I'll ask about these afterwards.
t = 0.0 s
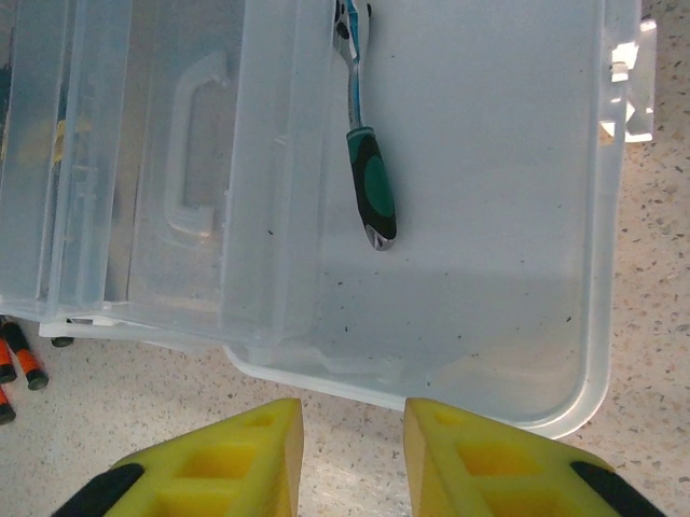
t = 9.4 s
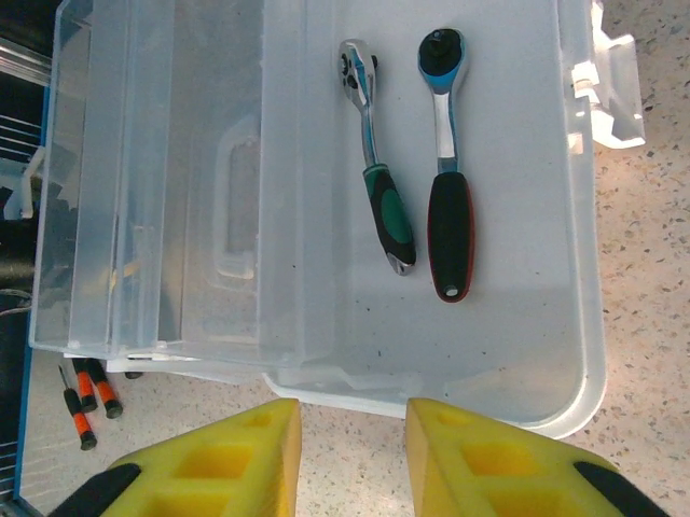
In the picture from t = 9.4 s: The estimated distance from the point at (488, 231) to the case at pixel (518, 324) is 5.0 centimeters.
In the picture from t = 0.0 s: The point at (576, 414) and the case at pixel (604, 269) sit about 4.3 centimeters from each other.
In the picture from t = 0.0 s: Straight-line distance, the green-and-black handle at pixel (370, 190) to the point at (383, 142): 3.7 centimeters.
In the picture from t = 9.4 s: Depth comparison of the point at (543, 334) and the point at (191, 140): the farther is the point at (191, 140).
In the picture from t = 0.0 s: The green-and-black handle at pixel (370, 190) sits 21.9 centimeters from the camera.
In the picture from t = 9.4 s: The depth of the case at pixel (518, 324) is 20.6 centimeters.
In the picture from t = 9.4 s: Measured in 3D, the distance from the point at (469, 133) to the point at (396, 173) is 4.9 centimeters.
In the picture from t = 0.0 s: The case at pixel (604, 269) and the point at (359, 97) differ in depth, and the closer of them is the case at pixel (604, 269).
